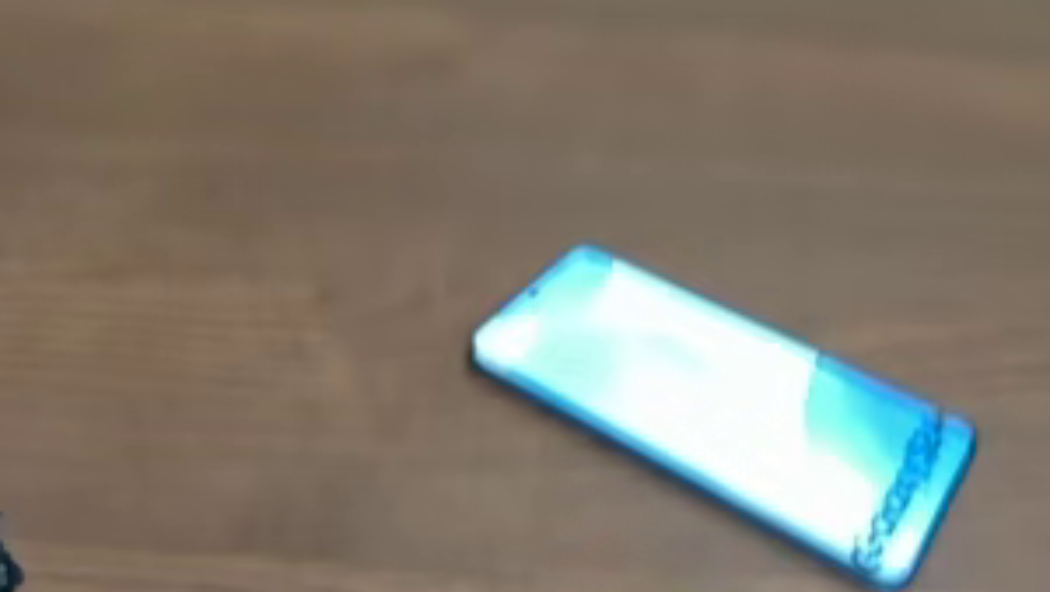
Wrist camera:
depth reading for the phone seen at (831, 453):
14.1 in
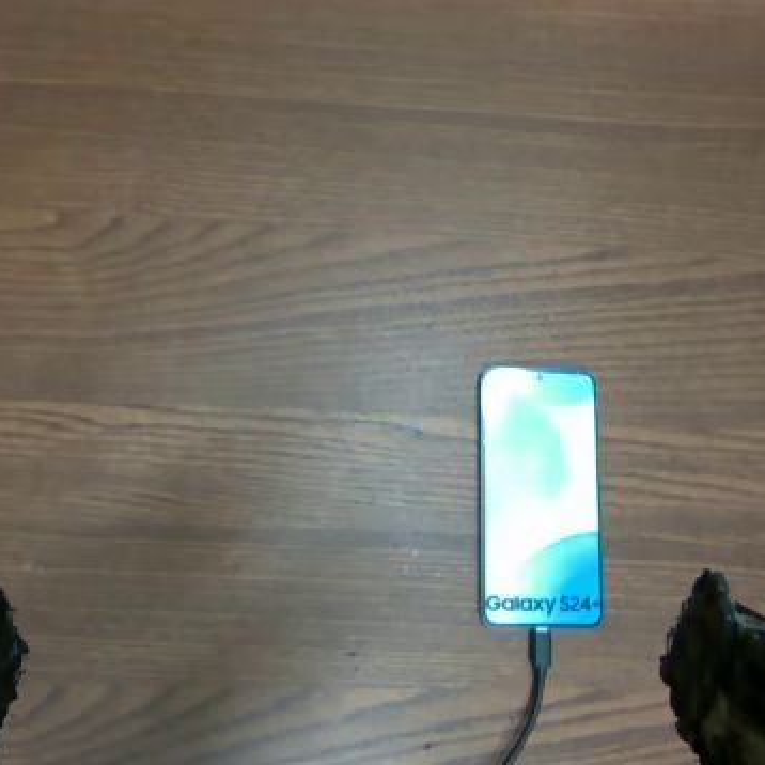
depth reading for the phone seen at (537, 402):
17.4 in
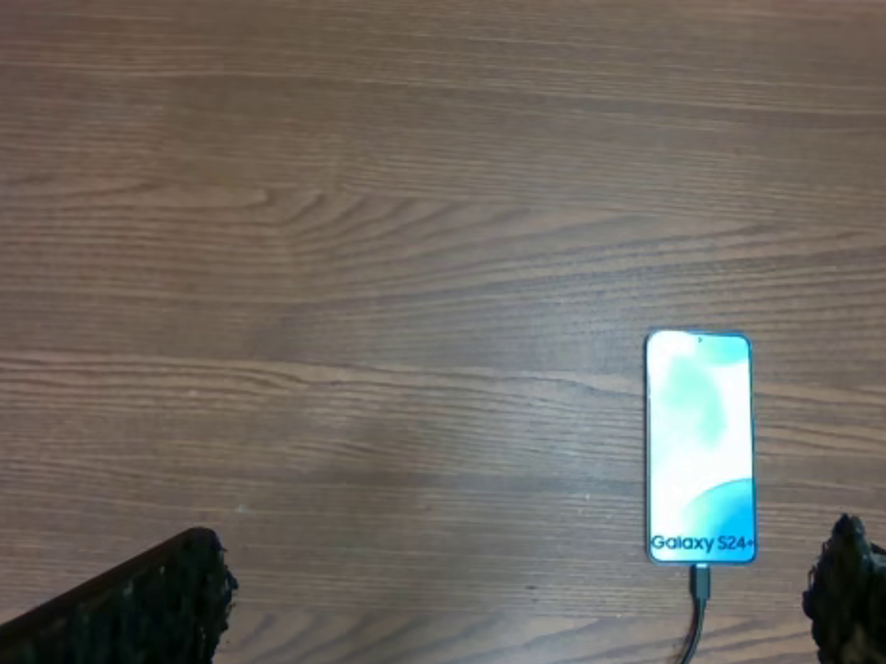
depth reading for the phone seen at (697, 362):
17.4 in
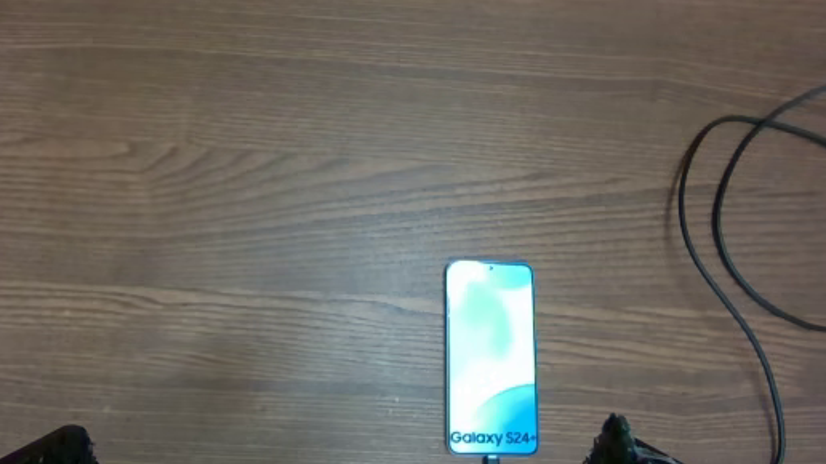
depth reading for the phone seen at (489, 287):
17.4 in
